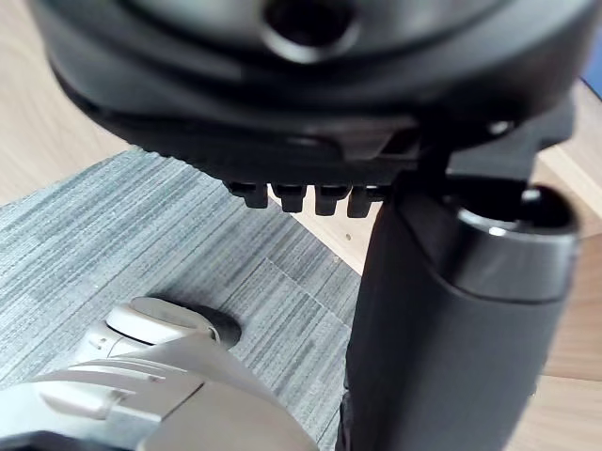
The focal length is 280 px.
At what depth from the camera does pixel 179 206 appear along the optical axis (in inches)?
21.68

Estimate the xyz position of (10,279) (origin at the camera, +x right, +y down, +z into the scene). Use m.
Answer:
(-0.497, 0.065, 0.450)

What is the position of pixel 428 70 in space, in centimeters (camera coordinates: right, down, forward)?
(1.7, -2.5, 4.1)

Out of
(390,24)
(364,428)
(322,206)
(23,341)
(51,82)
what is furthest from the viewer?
(23,341)

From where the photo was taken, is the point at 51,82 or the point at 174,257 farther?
the point at 174,257

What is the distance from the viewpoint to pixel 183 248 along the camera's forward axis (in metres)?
0.539

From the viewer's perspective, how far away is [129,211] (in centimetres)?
52.5

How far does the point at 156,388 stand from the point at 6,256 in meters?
0.550

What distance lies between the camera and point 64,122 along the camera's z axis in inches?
15.07

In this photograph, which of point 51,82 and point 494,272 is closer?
point 494,272

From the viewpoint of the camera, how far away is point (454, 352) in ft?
0.162

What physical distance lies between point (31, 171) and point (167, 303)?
0.936 ft

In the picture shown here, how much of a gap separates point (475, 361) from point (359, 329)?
2.9cm

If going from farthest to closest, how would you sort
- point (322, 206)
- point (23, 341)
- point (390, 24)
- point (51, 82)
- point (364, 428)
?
point (23, 341) → point (51, 82) → point (322, 206) → point (364, 428) → point (390, 24)

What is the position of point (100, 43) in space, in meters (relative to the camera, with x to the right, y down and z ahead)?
(-0.032, -0.029, 0.041)

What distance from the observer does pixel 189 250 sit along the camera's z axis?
21.31 inches

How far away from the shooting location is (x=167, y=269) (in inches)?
20.64

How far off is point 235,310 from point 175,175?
0.295 metres

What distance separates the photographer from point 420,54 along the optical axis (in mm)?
40

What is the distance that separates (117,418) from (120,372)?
1.40 inches

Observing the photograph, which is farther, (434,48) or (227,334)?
(227,334)

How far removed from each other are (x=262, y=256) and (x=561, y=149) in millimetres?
478

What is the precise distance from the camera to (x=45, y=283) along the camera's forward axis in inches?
18.37
